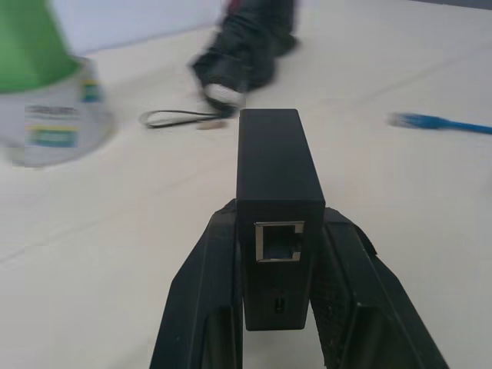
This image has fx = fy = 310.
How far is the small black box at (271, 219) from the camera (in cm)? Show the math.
True size ≈ 1.9 cm
Edge pixels: (237, 219), (322, 219)
Size in the image = 322 - 237 = 85 px
Distance from the camera = focal length × true size / size in the image = 310 × 1.9 / 85 = 6.9 cm
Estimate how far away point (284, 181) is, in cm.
7.3
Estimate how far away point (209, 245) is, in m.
0.072
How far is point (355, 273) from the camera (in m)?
0.063
